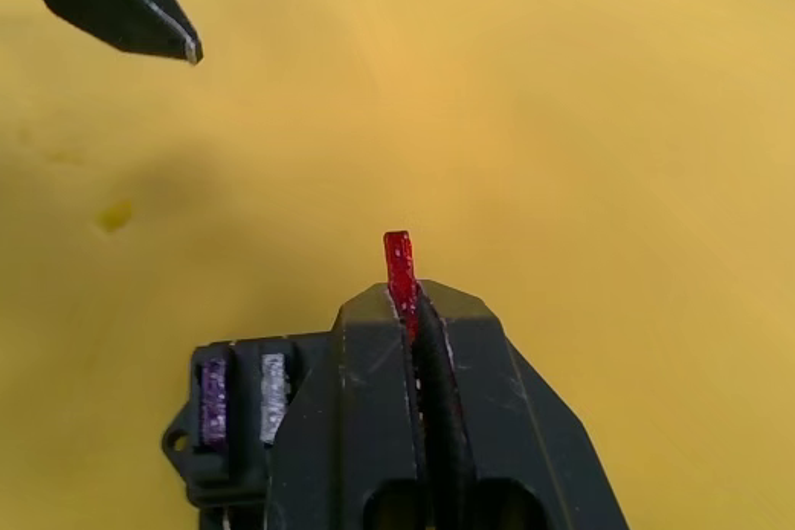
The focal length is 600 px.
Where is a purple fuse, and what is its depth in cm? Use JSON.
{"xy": [214, 370], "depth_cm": 13.4}
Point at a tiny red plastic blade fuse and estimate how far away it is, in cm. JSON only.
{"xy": [403, 287], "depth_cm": 9.4}
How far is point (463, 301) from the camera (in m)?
0.09
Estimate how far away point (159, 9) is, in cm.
12.2
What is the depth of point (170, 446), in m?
0.15
